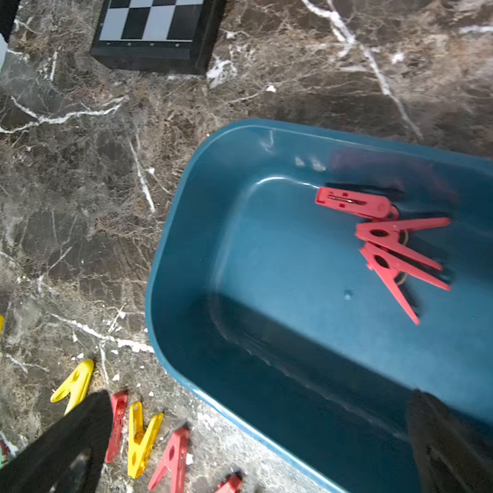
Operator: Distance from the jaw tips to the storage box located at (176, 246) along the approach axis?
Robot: 4.9 inches
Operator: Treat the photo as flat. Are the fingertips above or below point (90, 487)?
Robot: above
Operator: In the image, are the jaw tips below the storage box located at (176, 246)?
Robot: yes
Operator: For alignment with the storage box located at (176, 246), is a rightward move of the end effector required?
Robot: no
